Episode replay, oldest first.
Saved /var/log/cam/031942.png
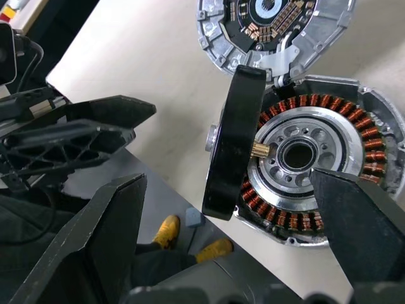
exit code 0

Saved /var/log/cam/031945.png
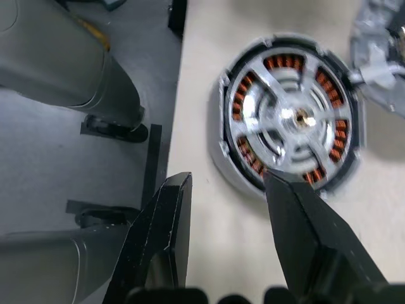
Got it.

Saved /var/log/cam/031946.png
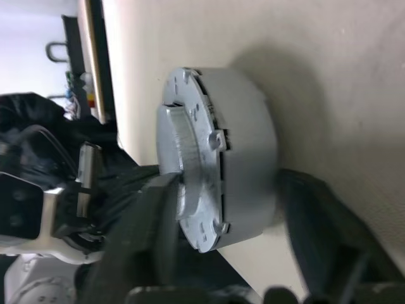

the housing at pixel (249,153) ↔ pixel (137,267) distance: 6 centimeters
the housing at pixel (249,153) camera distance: 10 centimeters
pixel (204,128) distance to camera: 10 centimeters
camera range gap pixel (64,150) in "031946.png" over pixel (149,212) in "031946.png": 12 centimeters
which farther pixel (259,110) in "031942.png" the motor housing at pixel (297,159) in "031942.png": the motor housing at pixel (297,159) in "031942.png"
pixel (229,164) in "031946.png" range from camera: 9 centimeters
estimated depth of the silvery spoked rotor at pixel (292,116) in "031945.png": 14 centimeters
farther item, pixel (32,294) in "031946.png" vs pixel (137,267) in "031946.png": pixel (32,294) in "031946.png"
